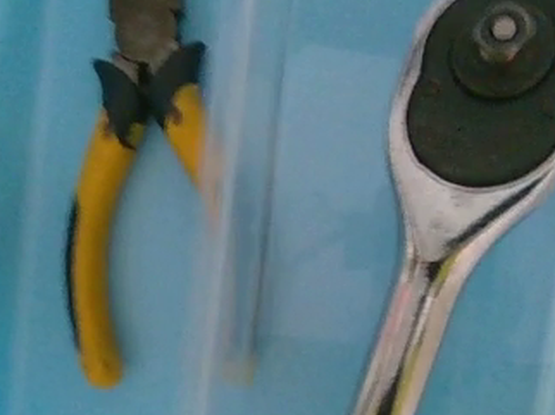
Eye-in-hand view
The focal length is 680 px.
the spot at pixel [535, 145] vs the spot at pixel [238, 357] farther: the spot at pixel [238, 357]
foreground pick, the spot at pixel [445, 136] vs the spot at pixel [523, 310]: the spot at pixel [445, 136]
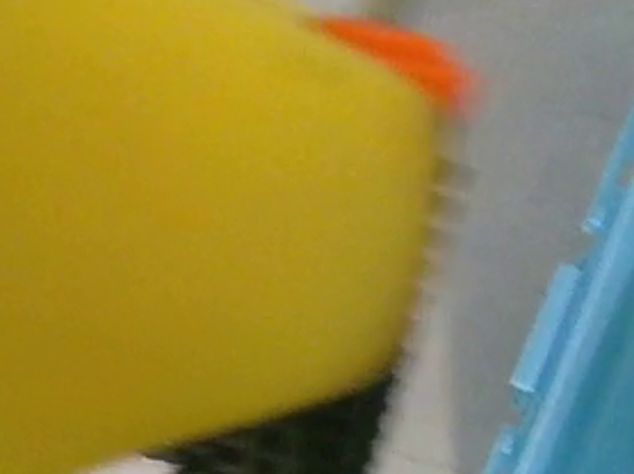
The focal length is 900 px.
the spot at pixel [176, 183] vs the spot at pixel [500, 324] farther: the spot at pixel [500, 324]
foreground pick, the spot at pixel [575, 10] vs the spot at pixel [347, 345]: the spot at pixel [347, 345]
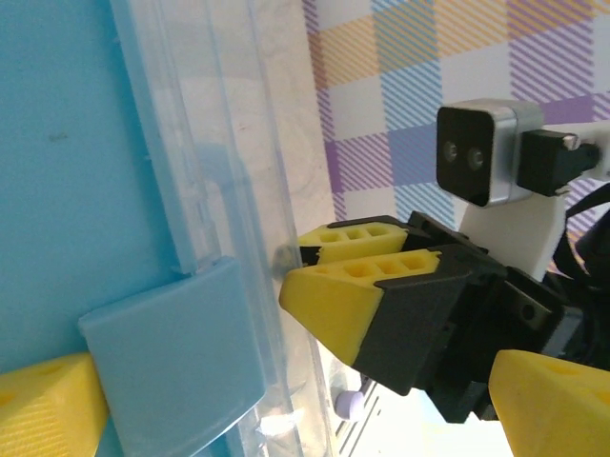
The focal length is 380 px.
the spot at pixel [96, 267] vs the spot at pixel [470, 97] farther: the spot at pixel [470, 97]
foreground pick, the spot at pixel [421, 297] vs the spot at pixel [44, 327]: the spot at pixel [44, 327]
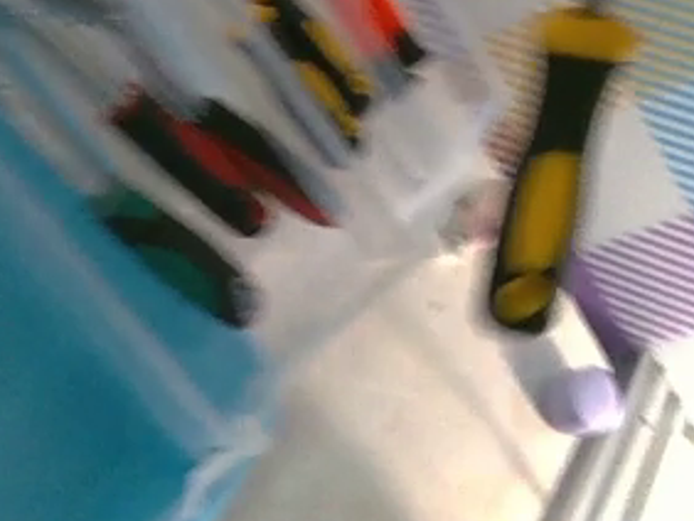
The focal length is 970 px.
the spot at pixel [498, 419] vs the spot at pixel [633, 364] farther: the spot at pixel [633, 364]
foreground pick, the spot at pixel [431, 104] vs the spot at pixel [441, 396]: the spot at pixel [431, 104]
